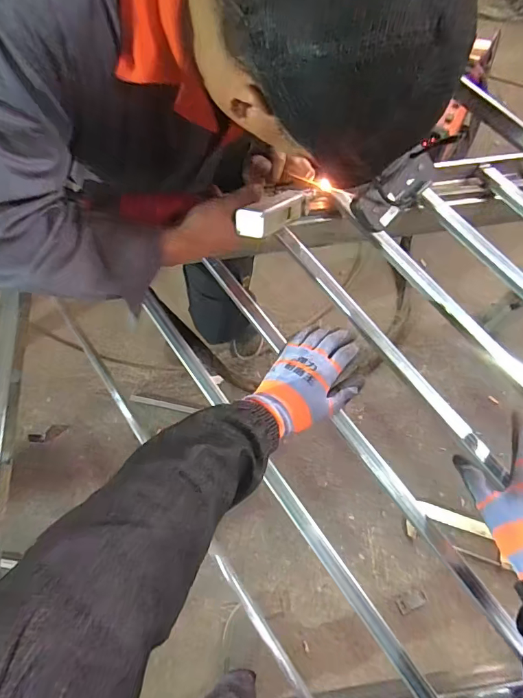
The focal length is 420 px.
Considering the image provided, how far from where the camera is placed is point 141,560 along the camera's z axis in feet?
0.962

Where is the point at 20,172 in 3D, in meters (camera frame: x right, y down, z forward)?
(-0.238, -0.175, 0.419)

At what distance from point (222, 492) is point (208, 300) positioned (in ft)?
2.199

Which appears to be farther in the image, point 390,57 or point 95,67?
point 95,67

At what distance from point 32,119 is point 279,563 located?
1223mm

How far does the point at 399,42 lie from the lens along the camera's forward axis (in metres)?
0.284

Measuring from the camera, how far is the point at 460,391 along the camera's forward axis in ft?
4.559

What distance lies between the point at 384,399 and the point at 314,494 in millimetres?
377

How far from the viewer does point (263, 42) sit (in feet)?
1.025

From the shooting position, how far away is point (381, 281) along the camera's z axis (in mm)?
1466

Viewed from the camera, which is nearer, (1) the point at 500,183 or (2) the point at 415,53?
(2) the point at 415,53

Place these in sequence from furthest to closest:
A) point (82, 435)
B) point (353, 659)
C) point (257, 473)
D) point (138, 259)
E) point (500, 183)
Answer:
1. point (82, 435)
2. point (353, 659)
3. point (500, 183)
4. point (138, 259)
5. point (257, 473)

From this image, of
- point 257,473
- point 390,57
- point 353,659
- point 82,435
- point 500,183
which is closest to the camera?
point 390,57

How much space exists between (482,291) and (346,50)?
1311mm

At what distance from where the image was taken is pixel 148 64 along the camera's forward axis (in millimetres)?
412

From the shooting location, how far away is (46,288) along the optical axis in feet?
1.516

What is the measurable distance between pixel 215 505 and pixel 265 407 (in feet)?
0.480

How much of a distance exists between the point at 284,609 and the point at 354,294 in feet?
3.341

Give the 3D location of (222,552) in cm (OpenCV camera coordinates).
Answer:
(-11.4, 58.9, 122.3)

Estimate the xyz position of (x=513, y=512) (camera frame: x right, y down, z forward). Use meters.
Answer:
(0.264, 0.171, 0.443)

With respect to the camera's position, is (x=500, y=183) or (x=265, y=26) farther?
(x=500, y=183)

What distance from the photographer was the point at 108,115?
0.464m

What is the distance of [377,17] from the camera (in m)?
0.276
